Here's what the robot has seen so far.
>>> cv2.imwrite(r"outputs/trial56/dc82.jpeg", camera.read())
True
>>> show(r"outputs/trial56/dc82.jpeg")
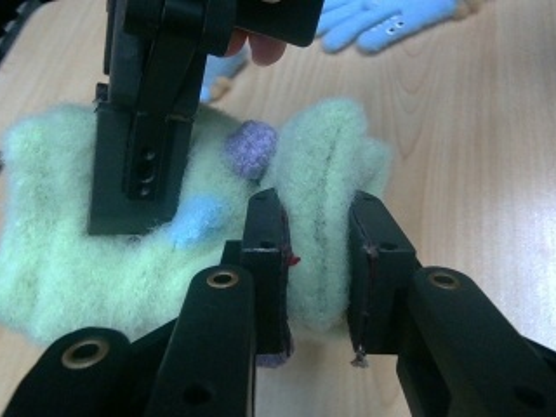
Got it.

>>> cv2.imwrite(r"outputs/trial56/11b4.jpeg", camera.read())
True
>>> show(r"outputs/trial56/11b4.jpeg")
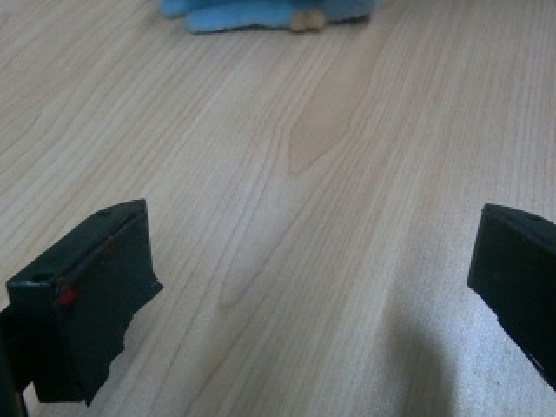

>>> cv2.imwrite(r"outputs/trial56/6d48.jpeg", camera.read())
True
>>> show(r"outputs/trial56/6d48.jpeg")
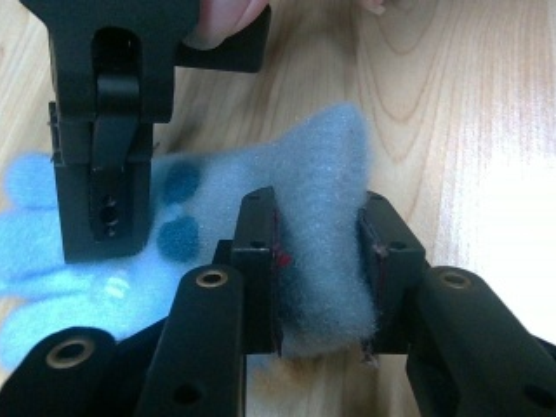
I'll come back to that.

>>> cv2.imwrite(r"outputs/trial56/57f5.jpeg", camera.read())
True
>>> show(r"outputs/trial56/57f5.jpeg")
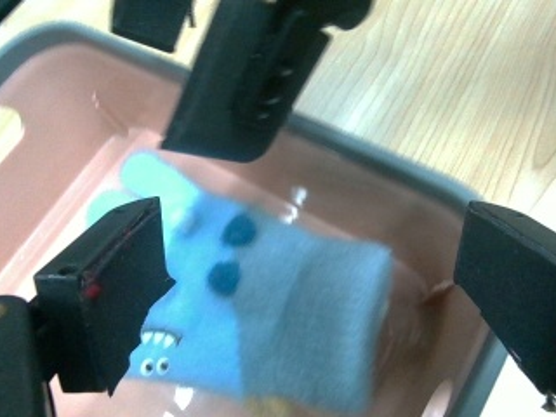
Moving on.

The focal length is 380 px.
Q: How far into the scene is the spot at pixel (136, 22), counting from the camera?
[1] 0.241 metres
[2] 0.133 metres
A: 2
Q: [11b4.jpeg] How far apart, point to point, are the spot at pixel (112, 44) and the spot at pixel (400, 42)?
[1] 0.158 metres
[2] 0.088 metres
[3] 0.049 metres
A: 1
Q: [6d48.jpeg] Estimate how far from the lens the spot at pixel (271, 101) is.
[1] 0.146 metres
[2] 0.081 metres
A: 1
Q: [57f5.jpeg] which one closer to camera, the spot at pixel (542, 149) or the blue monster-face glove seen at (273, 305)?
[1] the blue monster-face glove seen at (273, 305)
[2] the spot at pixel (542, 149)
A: 1
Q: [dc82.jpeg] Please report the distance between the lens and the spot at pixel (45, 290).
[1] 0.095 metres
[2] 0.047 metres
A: 1
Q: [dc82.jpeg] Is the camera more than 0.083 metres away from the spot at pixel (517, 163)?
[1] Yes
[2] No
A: 1
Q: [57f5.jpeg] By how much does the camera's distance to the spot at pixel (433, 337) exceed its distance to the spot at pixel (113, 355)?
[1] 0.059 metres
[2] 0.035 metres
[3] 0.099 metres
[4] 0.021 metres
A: 3
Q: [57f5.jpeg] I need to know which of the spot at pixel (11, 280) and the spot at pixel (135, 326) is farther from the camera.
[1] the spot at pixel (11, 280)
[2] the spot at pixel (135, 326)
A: 1
